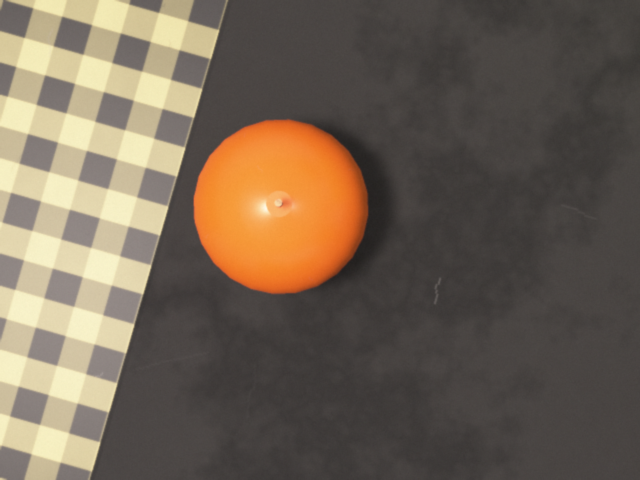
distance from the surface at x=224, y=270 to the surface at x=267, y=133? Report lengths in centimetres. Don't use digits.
five centimetres
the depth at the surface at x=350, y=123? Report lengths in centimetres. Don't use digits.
sixty centimetres
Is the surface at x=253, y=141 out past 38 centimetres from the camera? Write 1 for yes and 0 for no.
1
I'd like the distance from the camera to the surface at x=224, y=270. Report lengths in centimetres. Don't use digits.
fifty-seven centimetres
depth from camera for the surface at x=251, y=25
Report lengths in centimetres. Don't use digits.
sixty centimetres
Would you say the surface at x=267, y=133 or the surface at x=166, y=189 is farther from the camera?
the surface at x=166, y=189
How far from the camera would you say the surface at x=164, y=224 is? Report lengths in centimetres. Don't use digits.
sixty centimetres
